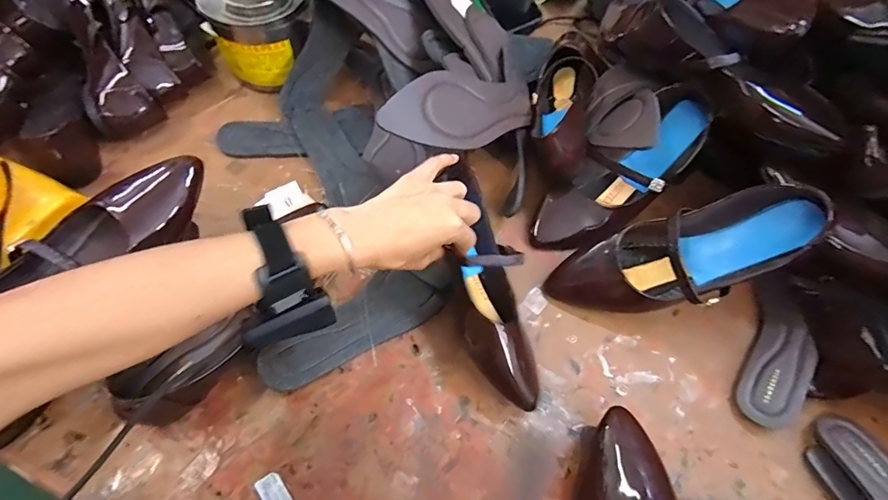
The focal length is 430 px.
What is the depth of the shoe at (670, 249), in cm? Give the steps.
Edge pixels: (543, 292), (832, 201)
True size across the view: about 30.8 cm
Size in pixels = sqrt((832 - 543)^2 + (292 - 201)^2) = 303 px
Depth = focal length * true size / size in pixels = 430 * 30.8 / 303 = 43.7 cm
